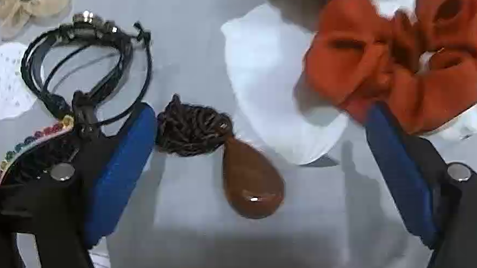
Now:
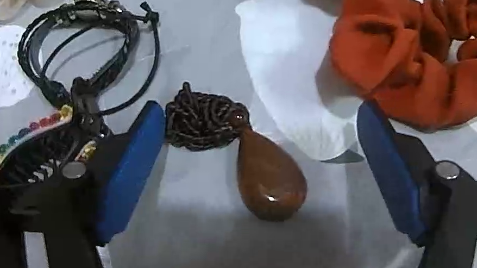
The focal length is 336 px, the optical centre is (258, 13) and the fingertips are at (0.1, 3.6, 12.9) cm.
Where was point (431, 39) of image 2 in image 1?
[401, 52]
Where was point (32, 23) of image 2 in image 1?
[34, 41]
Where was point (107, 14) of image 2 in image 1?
[103, 34]
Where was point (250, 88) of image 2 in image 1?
[233, 101]
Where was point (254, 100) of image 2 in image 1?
[238, 112]
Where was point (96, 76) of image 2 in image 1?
[94, 90]
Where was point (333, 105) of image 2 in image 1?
[311, 114]
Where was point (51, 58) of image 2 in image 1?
[52, 74]
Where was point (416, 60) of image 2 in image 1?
[386, 72]
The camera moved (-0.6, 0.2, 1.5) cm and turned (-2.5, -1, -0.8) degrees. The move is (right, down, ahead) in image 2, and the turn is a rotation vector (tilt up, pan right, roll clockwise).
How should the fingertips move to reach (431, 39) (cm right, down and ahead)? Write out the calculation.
In image 1: (401, 52)
Lens distortion: too large to triangulate
Estimated depth ≈ 14.1 cm
Right of the camera ≈ 8.0 cm
Down from the camera ≈ 1.2 cm
From the fingertips = (right, down, depth) − fingertips = (8.0, 1.2, 14.1) − (0.1, 3.6, 12.9) = (7.9, -2.4, 1.2) cm
Between the fingers? no
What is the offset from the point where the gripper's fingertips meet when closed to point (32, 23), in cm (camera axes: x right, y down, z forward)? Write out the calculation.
In image 1: (34, 41)
Lens distortion: too large to triangulate
Estimated depth ≈ 16.0 cm
Right of the camera ≈ -12.9 cm
Down from the camera ≈ 0.5 cm
From the fingertips = (right, down, depth) − fingertips = (-12.9, 0.5, 16.0) − (0.1, 3.6, 12.9) = (-13.0, -3.1, 3.1) cm
Between the fingers? no
